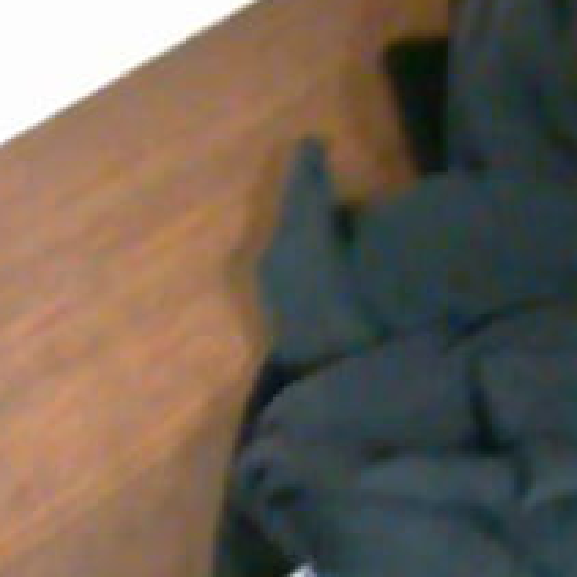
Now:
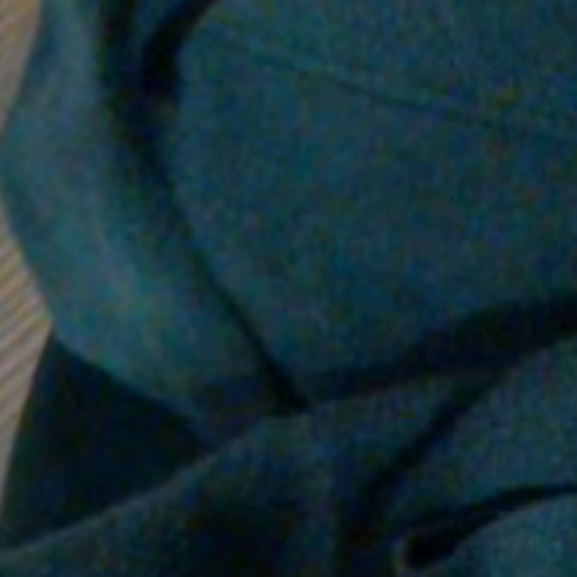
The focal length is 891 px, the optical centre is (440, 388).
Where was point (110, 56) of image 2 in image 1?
[327, 222]
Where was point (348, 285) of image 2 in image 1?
[433, 316]
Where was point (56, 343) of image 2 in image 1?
[275, 355]
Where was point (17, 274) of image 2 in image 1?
[239, 337]
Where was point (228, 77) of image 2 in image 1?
[378, 235]
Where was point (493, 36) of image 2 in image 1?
[497, 221]
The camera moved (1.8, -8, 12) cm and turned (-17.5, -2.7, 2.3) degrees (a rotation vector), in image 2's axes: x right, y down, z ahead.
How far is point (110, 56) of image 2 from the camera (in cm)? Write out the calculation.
Same point in image 1: (327, 222)
Lens distortion: small
Corrected for the turn = (327, 222) rotated by (17.5, 2.7, -2.3) degrees = (346, -80)
Disparity in x = 346 - 110 = 236 px
Pixels from centre = 346 - 440 = -94 px
Depth = (focal length * move right - pixels from centre * move ahead) / disparity = (891 * 1.8 - (-94) * 12) / 236 = (1603.8 - (-1128)) / 236 = 2731.8 / 236 = 11.6 cm
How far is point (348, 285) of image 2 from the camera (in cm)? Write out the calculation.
Same point in image 1: (433, 316)
Lens distortion: small
Corrected for the turn = (433, 316) rotated by (17.5, 2.7, -2.3) degrees = (468, 25)
Disparity in y = 25 - 285 = -260 px
Pixels from centre = 25 - 388 = -363 px
Depth = (focal length * move down - pixels from centre * move ahead) / disparity = (891 * (-8) - (-363) * 12) / (-260) = (-7128 - (-4356)) / (-260) = -2772 / (-260) = 10.7 cm
